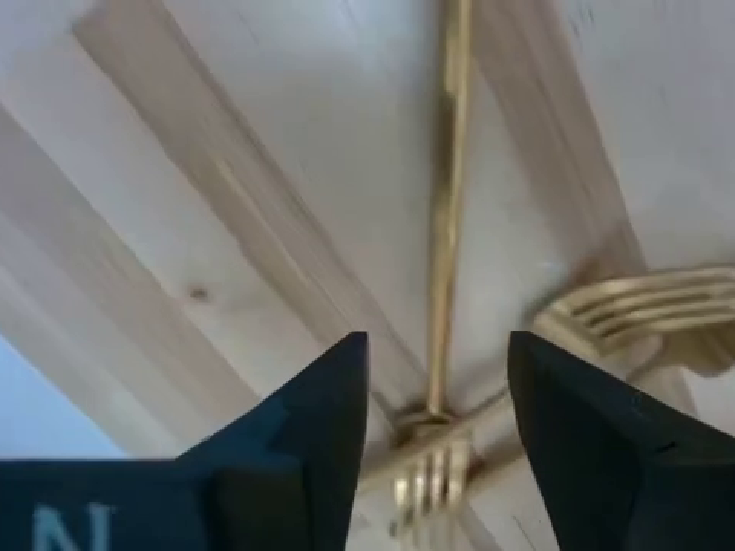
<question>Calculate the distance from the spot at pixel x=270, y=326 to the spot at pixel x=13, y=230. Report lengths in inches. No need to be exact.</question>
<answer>3 inches</answer>
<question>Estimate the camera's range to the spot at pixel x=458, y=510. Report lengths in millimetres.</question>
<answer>191 millimetres</answer>
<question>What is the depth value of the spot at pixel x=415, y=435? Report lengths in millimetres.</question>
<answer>174 millimetres</answer>
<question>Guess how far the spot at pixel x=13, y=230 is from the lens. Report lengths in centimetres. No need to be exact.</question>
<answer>16 centimetres</answer>
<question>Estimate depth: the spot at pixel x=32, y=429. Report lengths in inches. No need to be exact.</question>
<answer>8 inches</answer>
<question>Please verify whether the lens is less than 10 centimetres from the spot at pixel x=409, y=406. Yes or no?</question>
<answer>No</answer>
